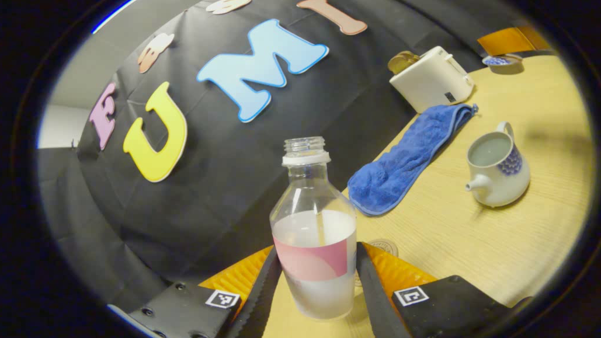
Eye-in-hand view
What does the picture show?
A gripper holds a clear bottle with a pink label above a light wooden table, with a blue towel, a white pot with a spout and a white appliance nearby, and colorful letters on a dark backdrop.
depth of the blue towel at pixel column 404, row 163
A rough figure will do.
0.33 m.
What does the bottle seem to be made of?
Clear plastic
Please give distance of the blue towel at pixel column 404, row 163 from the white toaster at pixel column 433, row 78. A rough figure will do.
0.28 m.
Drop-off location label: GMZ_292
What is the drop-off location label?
The drop-off location label is GMZ_292.
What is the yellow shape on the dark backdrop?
It is a letter U.
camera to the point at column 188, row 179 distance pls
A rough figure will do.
0.51 m.
